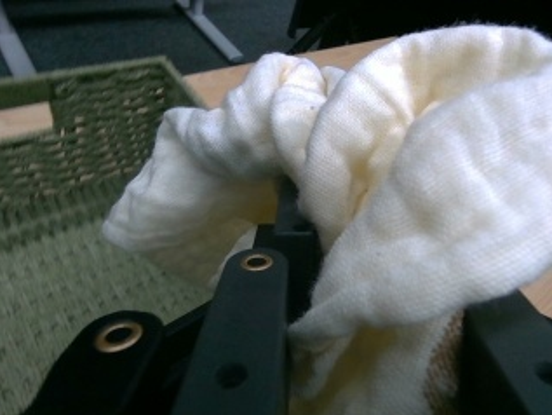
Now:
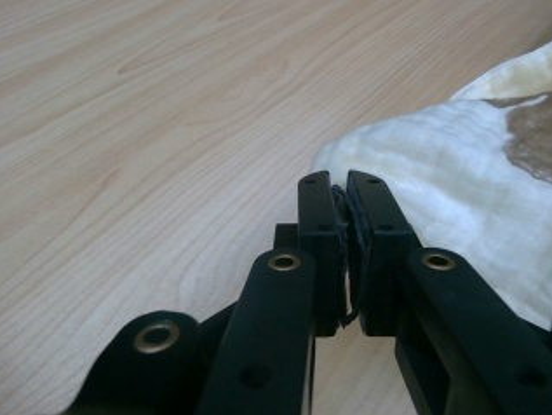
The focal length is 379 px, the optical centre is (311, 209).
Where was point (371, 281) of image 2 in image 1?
moved
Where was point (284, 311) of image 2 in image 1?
on the gripper
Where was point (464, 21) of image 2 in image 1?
hidden
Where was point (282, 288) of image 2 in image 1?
on the gripper
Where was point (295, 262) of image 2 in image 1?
on the gripper
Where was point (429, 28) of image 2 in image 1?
hidden
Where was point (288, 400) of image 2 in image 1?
on the gripper
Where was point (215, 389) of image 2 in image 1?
on the gripper
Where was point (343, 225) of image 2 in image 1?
on the gripper
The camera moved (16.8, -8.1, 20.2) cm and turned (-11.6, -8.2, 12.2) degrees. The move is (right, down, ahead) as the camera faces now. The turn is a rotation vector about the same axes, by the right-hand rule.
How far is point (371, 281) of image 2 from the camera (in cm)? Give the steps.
Same point in image 1: it moved, so can't triangulate
Estimated depth: about 8.3 cm
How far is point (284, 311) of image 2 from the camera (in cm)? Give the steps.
Same point in image 1: it moves with the camera, so can't triangulate
Estimated depth: about 6.3 cm
